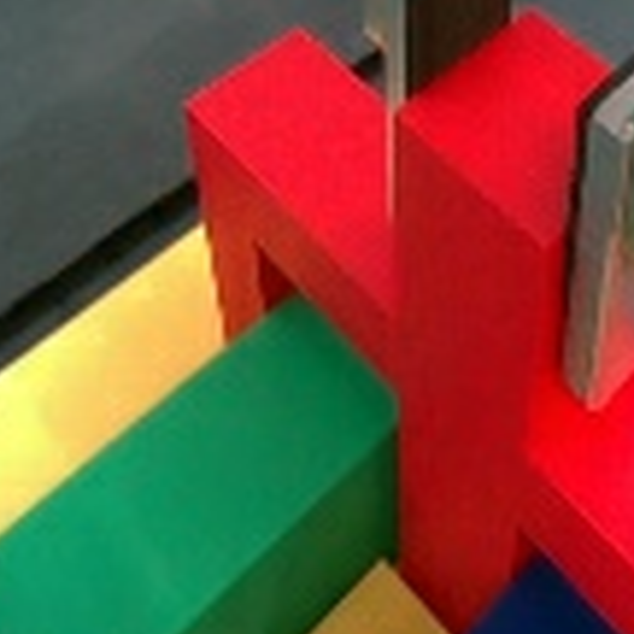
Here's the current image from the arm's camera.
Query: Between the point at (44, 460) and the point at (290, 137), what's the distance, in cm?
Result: 8.7
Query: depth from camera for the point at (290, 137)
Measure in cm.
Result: 19.0
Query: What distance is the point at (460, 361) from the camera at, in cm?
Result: 15.1
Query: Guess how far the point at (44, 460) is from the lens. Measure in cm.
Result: 22.6
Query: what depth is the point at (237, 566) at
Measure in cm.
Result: 17.0
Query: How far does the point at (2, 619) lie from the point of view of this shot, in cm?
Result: 16.9
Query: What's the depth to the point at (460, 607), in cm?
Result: 18.9
